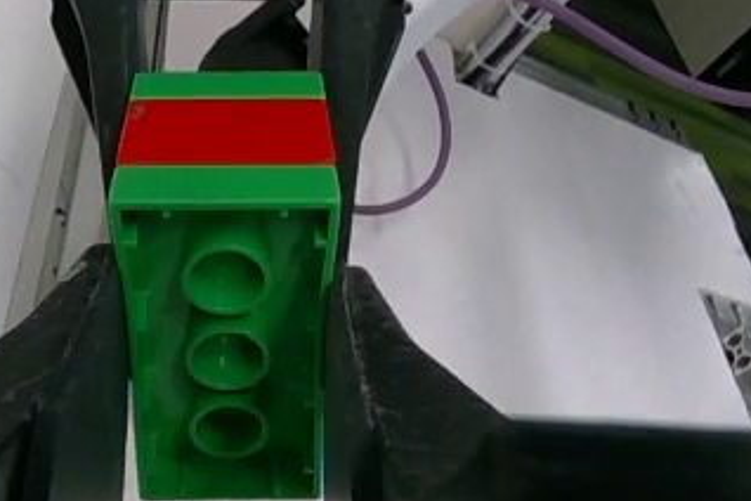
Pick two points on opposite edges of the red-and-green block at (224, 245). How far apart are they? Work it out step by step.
True size ≈ 7.3 cm
Opposite edges: (224, 74), (224, 497)
Size in the image = 497 - 74 = 423 px
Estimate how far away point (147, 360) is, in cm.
14.7
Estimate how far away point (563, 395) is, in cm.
64.1
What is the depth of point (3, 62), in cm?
59.3
